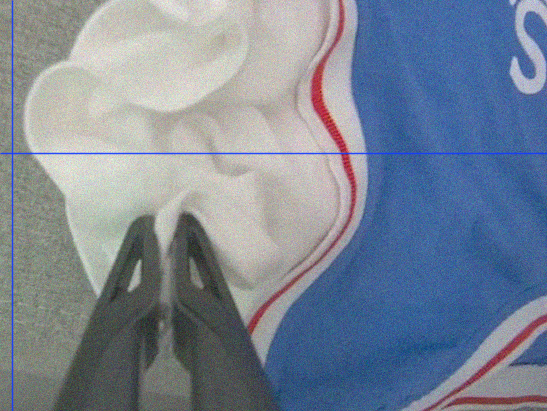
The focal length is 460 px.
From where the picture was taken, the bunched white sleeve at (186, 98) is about 0.102 metres away.
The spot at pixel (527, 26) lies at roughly 0.184 metres from the camera.
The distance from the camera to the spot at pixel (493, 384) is 0.208 metres.
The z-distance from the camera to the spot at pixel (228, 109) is 0.119 metres.
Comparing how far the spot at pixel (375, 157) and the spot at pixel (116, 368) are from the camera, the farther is the spot at pixel (375, 157).
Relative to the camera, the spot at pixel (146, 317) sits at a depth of 0.073 metres.
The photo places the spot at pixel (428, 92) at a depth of 0.164 metres.
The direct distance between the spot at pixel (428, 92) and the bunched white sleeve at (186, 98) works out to 0.095 metres.
